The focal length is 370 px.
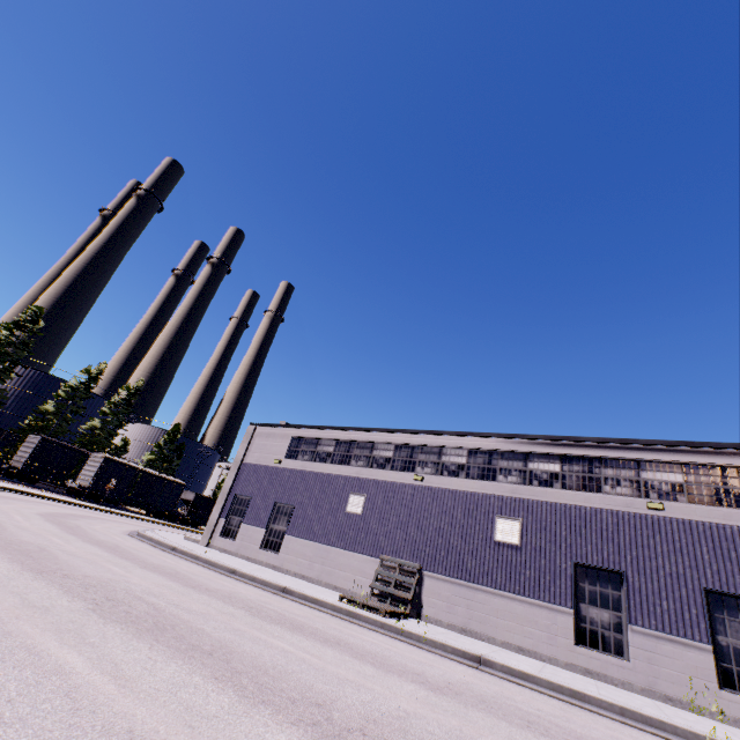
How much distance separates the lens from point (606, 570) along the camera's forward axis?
41.9 ft

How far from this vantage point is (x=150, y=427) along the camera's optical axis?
6538 cm

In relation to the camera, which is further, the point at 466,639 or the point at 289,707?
the point at 466,639

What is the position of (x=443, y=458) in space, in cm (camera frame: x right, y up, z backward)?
(353, -425, -1780)

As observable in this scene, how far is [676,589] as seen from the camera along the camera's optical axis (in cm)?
1162

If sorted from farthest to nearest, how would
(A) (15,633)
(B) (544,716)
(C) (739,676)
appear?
(C) (739,676), (B) (544,716), (A) (15,633)

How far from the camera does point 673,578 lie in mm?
11773

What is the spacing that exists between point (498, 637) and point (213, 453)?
214 ft

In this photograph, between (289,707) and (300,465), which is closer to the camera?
(289,707)

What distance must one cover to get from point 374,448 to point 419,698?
14.2 meters

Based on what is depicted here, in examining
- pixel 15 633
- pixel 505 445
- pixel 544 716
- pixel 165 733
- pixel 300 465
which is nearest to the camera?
pixel 165 733

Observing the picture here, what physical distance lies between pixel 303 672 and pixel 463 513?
11.6 metres

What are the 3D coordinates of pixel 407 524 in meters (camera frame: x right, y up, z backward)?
(1.71, -7.02, -16.83)

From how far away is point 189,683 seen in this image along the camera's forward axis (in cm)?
414

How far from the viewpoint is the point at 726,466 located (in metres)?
12.7

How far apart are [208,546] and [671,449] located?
23467 millimetres

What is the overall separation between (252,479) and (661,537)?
2015cm

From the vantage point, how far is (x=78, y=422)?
169ft

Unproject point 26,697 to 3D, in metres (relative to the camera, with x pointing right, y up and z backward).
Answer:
(-2.84, -2.71, -3.06)

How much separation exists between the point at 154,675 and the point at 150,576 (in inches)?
275

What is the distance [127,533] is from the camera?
65.3 feet

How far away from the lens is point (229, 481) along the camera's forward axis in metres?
23.6

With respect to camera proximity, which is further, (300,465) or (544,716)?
(300,465)
